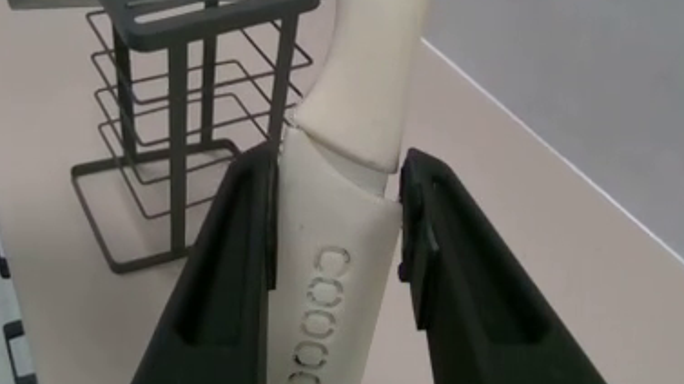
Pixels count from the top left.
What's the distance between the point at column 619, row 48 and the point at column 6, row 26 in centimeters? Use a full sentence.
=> The real-world distance between the point at column 619, row 48 and the point at column 6, row 26 is approximately 62.1 cm.
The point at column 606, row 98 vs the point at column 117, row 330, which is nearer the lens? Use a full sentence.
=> Of the point at column 606, row 98 and the point at column 117, row 330, the shallower in depth is the point at column 117, row 330.
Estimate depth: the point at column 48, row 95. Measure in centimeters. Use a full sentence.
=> From the viewpoint of this photo, the point at column 48, row 95 is 53.0 cm away.
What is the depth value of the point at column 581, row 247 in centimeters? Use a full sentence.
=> The range from the camera to the point at column 581, row 247 is 54.0 cm.
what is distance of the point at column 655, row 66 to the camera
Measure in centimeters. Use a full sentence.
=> In camera coordinates, the point at column 655, row 66 has a depth of 57.7 cm.
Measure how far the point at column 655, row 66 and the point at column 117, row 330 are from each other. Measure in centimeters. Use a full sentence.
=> The 3D distance between the point at column 655, row 66 and the point at column 117, row 330 comes to 52.8 cm.
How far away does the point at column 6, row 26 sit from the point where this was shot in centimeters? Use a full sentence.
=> The point at column 6, row 26 is at a depth of 58.9 cm.
